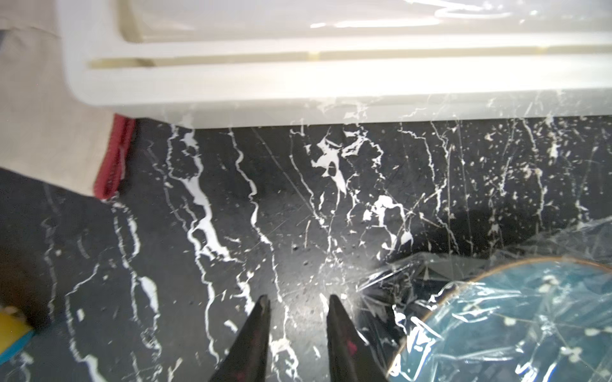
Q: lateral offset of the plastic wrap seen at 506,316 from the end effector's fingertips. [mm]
Right by 134 mm.
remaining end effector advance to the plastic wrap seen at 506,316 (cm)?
2.5 cm.
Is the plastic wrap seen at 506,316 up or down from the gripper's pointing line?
Down.
